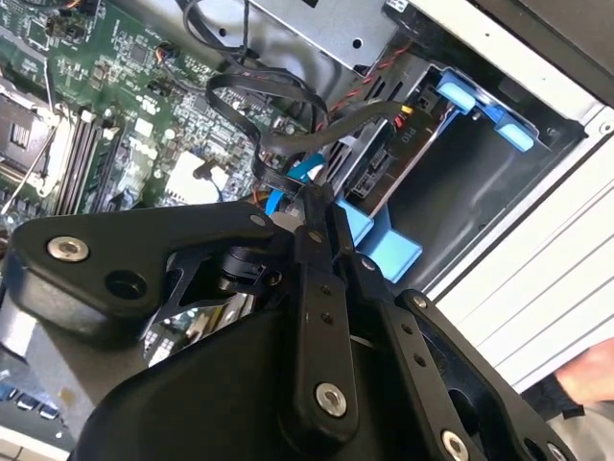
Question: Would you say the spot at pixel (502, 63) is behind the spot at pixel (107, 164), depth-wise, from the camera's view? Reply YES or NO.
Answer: NO

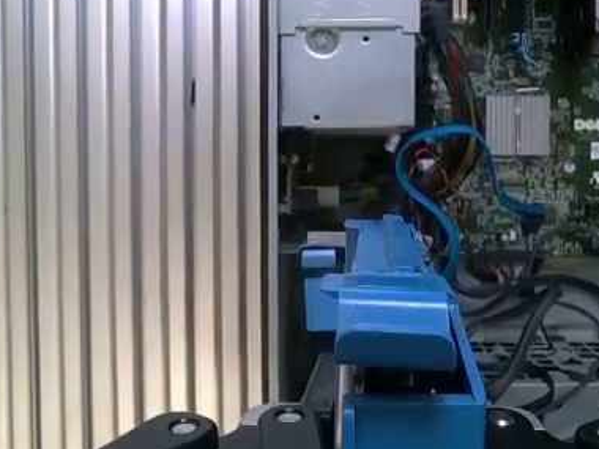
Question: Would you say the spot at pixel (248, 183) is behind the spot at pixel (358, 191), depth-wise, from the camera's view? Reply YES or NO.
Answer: YES

